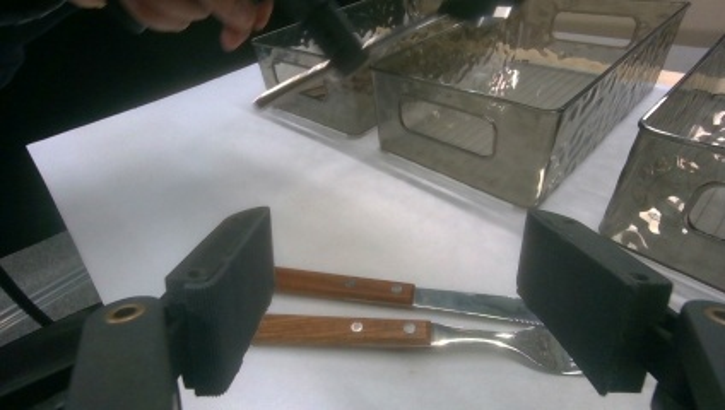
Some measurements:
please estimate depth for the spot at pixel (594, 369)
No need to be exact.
0.08 meters from the camera.
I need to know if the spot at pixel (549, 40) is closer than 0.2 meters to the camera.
no
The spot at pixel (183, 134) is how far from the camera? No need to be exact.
0.42 meters or so.
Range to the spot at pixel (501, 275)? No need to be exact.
0.22 meters from the camera.
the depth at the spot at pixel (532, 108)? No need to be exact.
It's about 0.21 meters away.
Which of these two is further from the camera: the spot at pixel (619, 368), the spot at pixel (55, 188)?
The spot at pixel (55, 188), by depth.
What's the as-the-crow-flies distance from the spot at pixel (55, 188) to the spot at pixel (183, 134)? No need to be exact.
Around 0.13 meters, point to point.
